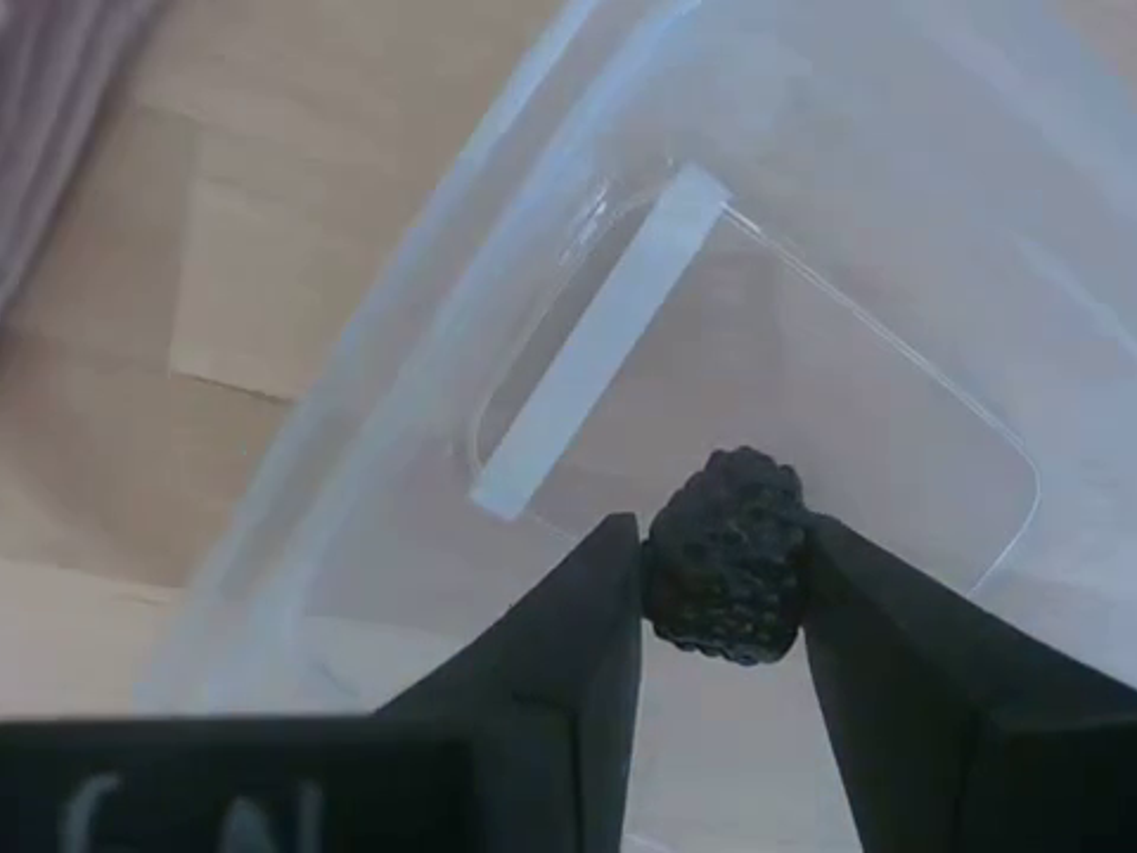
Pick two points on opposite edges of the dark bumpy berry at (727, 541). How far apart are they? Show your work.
True size ≈ 2.7 cm
Endpoints: (716, 656), (737, 449)
Size in pixels = √((737 − 716)² + (656 − 449)²) = 208 px
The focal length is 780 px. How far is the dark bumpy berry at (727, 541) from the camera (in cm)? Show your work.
Distance = focal length × true size / size in pixels = 780 × 2.7 / 208 = 10.1 cm
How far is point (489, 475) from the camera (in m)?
0.164
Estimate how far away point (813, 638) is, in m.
0.098
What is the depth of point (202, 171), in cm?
13.8
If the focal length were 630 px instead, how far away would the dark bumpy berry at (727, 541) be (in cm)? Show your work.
Distance = focal length × true size / size in pixels = 630 × 2.7 / 208 = 8.2 cm
